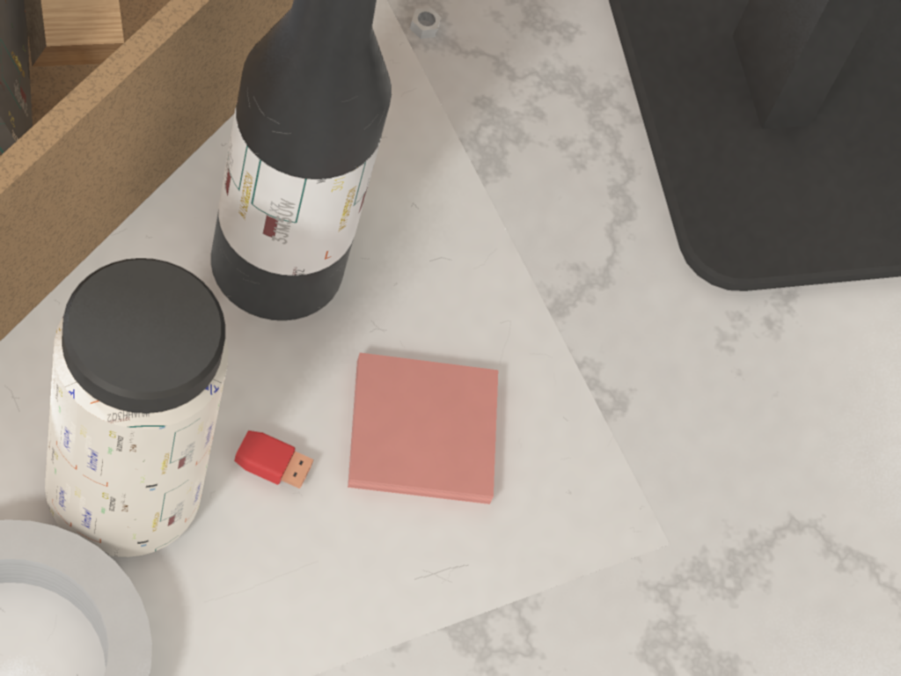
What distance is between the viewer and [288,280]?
0.994m

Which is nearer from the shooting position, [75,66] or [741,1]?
[75,66]

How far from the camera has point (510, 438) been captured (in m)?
1.016

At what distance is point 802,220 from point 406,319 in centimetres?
19.8

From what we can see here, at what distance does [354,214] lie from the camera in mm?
972

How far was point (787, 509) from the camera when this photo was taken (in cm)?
102.4

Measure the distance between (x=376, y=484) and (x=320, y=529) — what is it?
31 millimetres

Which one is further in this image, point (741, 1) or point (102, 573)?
point (741, 1)

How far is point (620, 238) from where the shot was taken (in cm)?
107.9

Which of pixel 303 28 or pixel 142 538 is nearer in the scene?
pixel 303 28

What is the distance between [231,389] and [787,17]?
309 mm

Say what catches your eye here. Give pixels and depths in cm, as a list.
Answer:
- plug [272, 459]: 98.0 cm
- tile [423, 429]: 100.2 cm

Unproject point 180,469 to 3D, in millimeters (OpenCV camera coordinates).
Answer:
(-104, 51, 895)

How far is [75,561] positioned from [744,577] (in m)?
0.288

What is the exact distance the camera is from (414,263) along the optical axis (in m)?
1.051

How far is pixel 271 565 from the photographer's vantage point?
96.7cm

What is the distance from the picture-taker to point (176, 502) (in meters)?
0.921

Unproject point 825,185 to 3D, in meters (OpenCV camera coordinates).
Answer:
(0.178, -0.072, 1.102)
